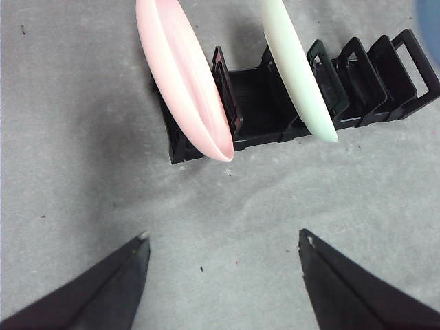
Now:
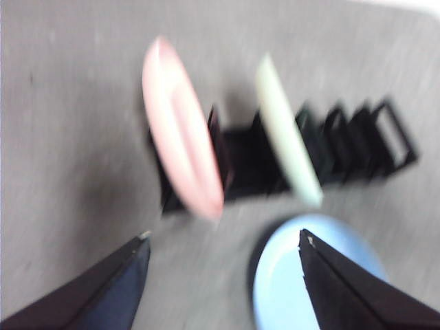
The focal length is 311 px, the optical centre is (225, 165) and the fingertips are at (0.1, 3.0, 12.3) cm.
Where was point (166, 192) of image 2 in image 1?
[174, 140]
